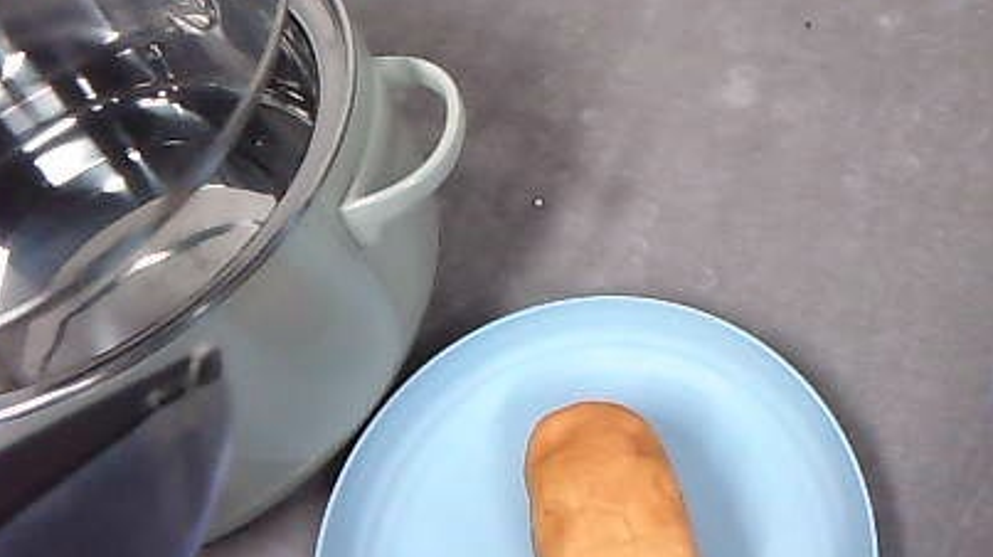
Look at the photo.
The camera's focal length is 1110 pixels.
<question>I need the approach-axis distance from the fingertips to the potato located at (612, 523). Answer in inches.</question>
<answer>7.2 in</answer>
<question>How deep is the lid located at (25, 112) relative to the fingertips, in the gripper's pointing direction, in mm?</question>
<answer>342 mm</answer>
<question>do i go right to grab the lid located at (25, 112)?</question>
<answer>No</answer>
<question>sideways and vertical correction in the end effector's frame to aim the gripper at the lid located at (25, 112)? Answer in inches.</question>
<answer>Left by 10.1 in / down by 3.2 in</answer>
